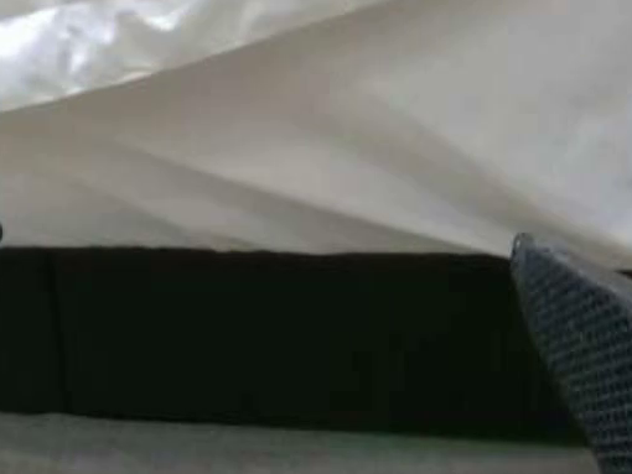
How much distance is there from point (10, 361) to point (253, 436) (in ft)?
0.681

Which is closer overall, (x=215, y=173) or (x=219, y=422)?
(x=215, y=173)

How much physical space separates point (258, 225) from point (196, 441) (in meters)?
0.161

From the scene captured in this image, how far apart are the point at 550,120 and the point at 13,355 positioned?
0.415 metres

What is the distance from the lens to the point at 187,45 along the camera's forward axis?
331 mm

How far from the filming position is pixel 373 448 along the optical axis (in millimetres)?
511

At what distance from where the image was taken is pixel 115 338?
0.466 m

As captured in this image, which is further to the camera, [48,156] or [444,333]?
[444,333]

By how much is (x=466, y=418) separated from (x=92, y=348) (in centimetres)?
30.2

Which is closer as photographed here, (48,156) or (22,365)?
(48,156)

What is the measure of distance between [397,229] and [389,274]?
37mm

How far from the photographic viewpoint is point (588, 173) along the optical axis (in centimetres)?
41.6

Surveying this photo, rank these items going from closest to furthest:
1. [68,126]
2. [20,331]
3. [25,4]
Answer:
[25,4]
[68,126]
[20,331]

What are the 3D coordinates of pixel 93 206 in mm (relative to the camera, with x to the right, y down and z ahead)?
(-155, -16, 411)

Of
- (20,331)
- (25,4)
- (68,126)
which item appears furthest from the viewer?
(20,331)

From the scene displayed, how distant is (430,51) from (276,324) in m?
0.186

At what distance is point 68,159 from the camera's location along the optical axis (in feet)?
1.272

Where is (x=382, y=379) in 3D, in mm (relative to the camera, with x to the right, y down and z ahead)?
(51, 85, 491)

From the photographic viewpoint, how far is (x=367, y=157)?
0.406 metres

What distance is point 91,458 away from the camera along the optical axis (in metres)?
0.485

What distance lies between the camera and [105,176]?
398 millimetres

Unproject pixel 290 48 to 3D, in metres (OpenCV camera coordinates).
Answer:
(-0.016, -0.083, 0.368)

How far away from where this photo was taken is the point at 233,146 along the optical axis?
0.396 meters
